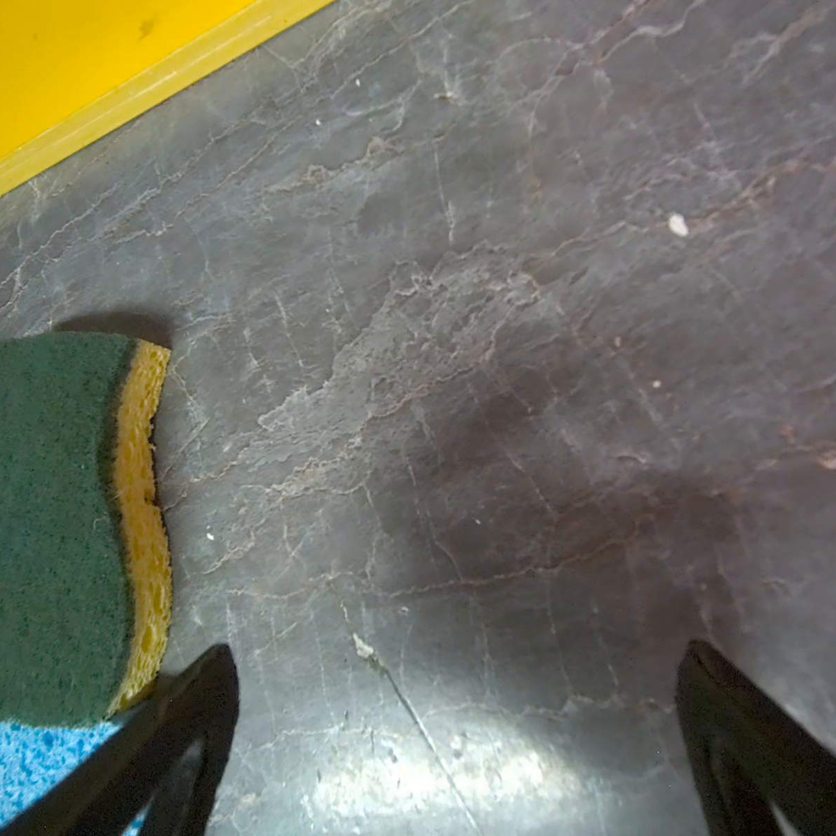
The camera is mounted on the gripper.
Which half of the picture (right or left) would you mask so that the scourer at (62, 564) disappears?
Left
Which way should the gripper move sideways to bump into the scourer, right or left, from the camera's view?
Left
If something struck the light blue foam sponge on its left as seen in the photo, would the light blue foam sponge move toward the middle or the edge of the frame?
The middle
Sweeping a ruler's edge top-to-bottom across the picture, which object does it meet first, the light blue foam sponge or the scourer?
The scourer
